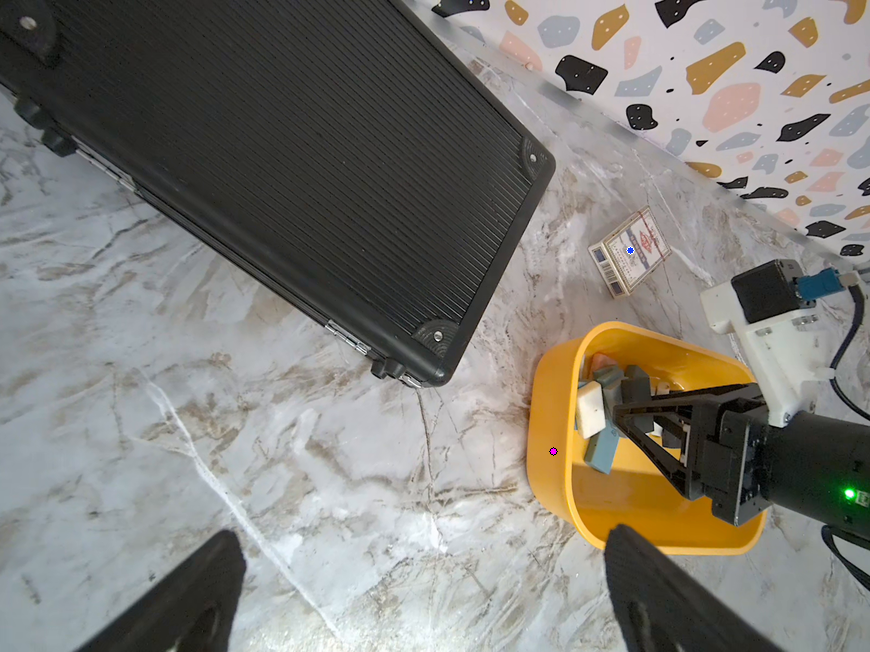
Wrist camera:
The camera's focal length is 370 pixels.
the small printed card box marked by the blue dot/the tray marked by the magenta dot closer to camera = the tray
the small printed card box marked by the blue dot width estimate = 58 millimeters
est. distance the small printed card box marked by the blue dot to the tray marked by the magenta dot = 223 millimeters
